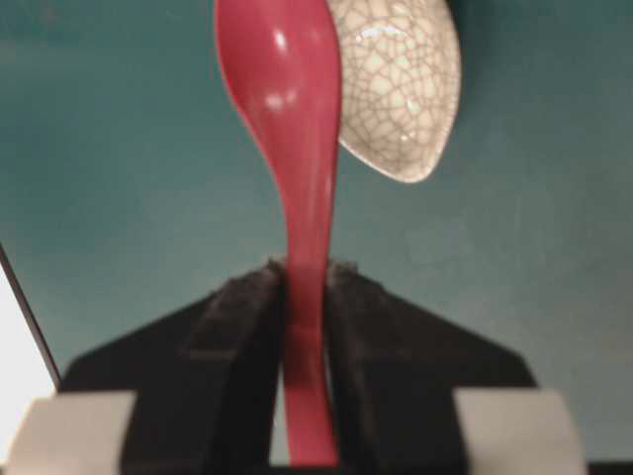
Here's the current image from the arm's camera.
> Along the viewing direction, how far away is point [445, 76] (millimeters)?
251 mm.
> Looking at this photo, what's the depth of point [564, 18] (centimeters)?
25.1 cm.
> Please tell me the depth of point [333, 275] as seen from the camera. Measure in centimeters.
13.5 cm.
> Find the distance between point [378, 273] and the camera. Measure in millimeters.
317 mm.
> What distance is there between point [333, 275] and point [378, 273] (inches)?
7.2 in.
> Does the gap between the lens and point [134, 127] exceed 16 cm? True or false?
True.
